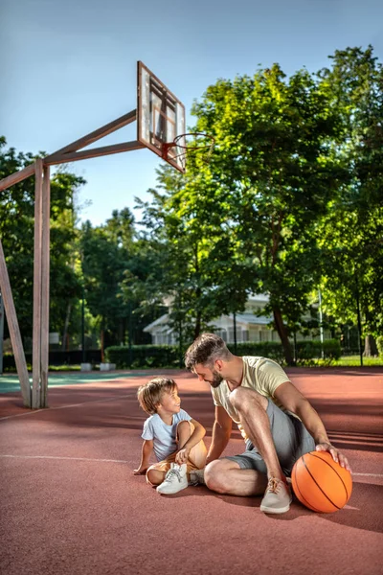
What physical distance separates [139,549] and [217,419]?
4.32 ft

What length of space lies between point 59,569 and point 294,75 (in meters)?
20.8

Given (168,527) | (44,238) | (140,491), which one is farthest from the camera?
(44,238)

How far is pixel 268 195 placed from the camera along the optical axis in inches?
774

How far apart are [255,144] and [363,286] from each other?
6.70 metres

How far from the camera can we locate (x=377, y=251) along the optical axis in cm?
2117

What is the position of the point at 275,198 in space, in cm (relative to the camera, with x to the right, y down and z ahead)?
(292, -309, 1981)

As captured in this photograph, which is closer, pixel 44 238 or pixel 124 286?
pixel 44 238

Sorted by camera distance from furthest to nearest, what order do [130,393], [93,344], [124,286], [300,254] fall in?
[93,344]
[124,286]
[300,254]
[130,393]

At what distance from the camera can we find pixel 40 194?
975 centimetres

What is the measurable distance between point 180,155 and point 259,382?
8.19 m

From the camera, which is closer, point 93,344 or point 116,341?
point 116,341

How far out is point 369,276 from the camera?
21734mm

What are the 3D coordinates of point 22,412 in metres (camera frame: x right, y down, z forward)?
(-2.79, 2.06, 9.38)

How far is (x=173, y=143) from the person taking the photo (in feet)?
35.2

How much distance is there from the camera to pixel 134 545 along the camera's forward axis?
114 inches

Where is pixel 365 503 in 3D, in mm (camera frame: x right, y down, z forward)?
(1088, 1352, 3561)

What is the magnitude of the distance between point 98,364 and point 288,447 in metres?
32.7

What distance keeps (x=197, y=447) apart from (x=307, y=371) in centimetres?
1591

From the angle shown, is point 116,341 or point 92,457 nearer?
point 92,457

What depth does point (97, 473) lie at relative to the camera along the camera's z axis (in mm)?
4680

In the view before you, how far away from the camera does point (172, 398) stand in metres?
4.15

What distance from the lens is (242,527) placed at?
3.12 m
